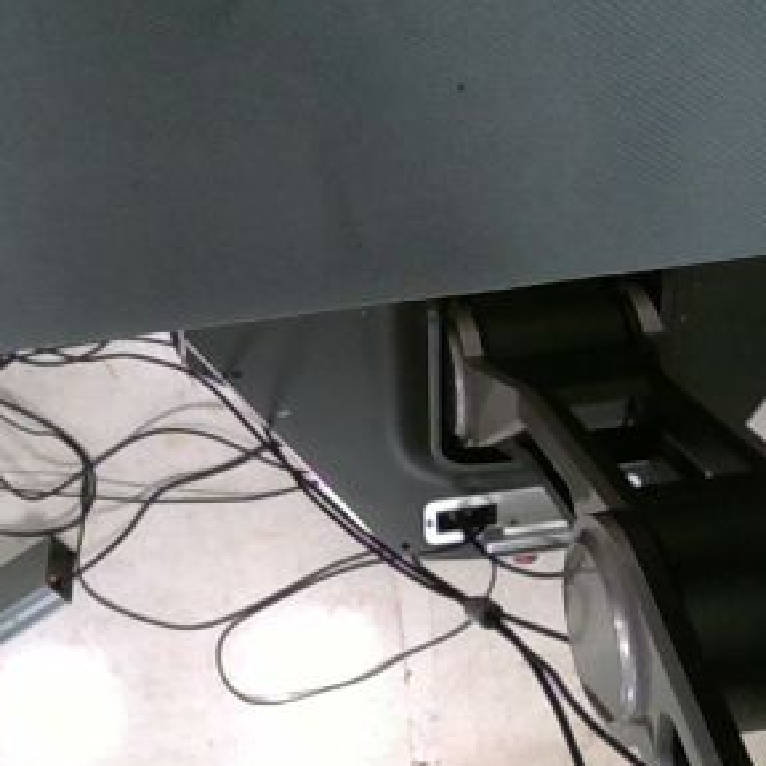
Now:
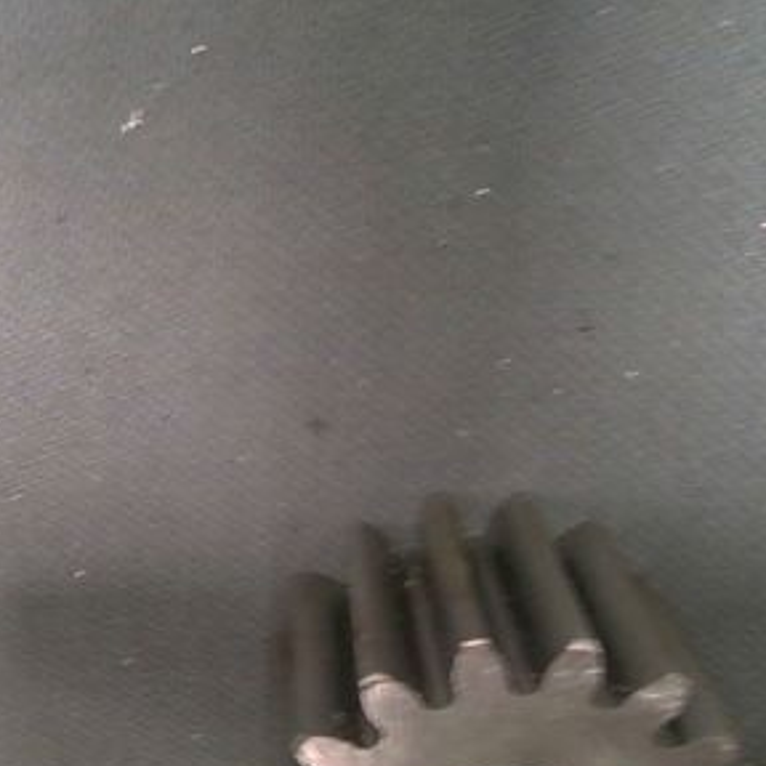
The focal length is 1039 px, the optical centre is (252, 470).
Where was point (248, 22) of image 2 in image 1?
out of view
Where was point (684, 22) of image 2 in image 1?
out of view
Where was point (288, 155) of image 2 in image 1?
out of view
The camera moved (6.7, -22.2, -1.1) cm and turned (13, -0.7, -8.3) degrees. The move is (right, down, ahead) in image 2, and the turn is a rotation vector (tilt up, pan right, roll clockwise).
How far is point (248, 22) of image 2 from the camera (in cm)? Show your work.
Same point in image 1: out of view, so can't triangulate
Depth: about 8.2 cm
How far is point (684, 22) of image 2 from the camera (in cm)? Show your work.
Same point in image 1: out of view, so can't triangulate
Depth: about 8.2 cm
